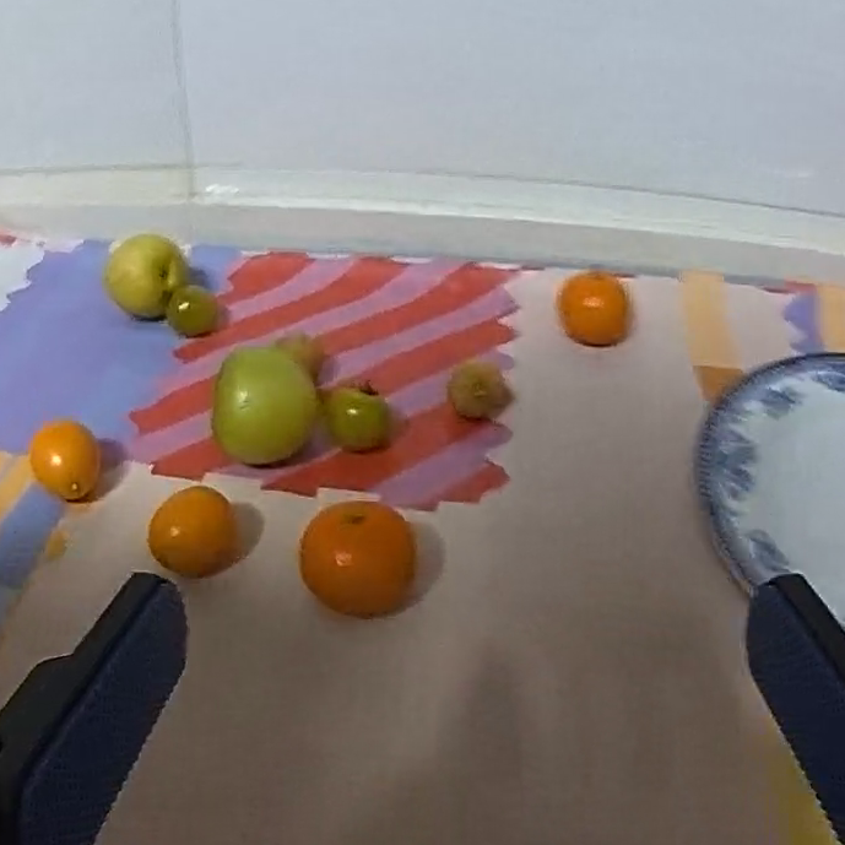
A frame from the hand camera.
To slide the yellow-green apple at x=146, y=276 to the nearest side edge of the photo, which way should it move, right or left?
left
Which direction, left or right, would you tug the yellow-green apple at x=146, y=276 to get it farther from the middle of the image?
left
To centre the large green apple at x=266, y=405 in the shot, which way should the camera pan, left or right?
left
